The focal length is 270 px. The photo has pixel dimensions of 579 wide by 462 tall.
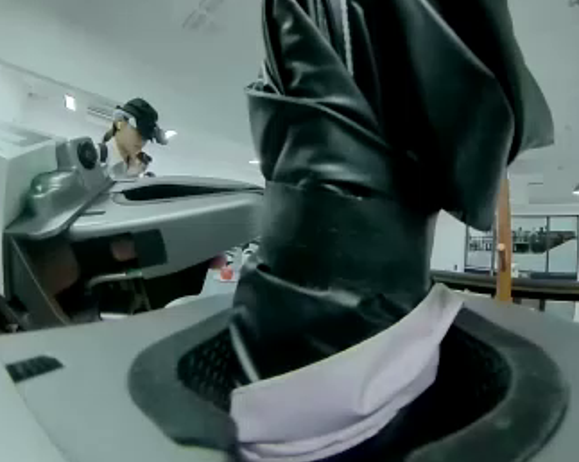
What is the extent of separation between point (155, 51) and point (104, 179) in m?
4.08

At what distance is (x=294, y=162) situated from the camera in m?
0.07

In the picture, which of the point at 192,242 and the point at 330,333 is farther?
the point at 192,242

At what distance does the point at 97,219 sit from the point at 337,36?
0.444 feet

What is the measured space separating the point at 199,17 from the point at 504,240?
11.721ft

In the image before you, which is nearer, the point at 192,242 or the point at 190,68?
the point at 192,242

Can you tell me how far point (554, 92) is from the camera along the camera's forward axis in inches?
91.06

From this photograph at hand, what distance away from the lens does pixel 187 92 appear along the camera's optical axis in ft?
12.72

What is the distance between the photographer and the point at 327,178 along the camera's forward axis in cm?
6.6

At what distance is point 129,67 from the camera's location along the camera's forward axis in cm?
325.6

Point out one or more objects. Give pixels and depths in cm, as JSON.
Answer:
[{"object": "folded black umbrella", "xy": [379, 85], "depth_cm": 6.2}]

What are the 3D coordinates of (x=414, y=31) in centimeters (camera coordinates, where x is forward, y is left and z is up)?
(4.9, -3.0, 4.8)

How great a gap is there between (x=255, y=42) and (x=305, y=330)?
12.196ft

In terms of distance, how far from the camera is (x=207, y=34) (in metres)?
2.85

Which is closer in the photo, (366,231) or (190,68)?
(366,231)

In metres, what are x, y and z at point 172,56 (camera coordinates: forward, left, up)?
(3.162, 1.725, 2.266)

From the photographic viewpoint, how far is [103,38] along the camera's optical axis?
267.7 centimetres

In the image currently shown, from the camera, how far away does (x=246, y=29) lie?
265.9 centimetres
